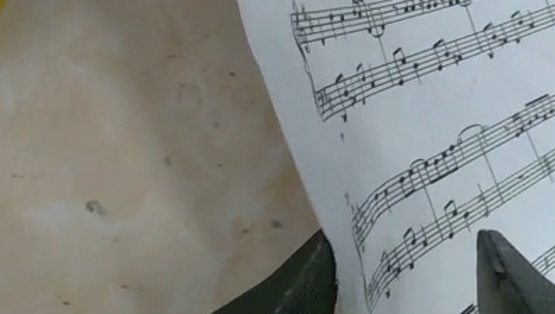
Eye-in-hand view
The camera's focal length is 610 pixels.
Please determine whether the point at (229, 32) is closer to the camera than the point at (332, 257). Answer yes or no. No
At what distance from the camera does the point at (428, 229) appear? Roughly 20.1cm
I'd like the distance from the camera to the point at (98, 183). Roughly 20.2cm
Measure the point at (98, 183) to the point at (186, 148), straight line. Roughly 2.8cm
Please tell me the depth of the point at (83, 286) as seen from the camera. Roughly 19.9cm
